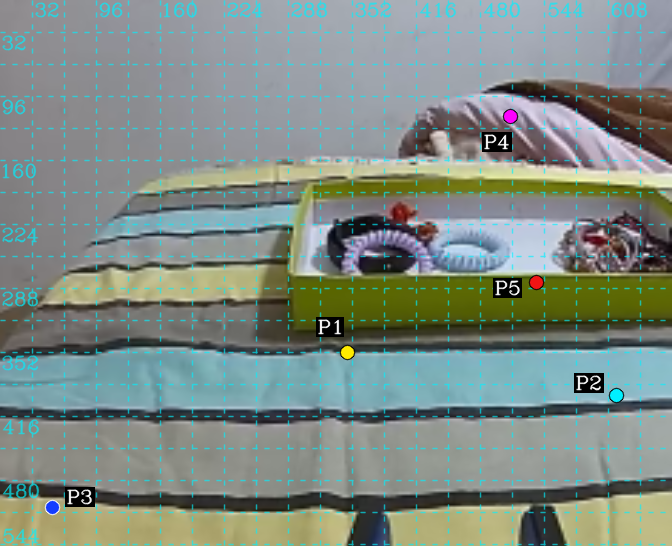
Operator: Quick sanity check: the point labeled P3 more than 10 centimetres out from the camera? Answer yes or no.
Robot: Yes.
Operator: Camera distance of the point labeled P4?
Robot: About 78.2 centimetres.
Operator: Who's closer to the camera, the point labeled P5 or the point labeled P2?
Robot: The point labeled P2.
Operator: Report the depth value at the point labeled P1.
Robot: About 30.7 centimetres.
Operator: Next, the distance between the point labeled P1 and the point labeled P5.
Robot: About 10.8 centimetres.
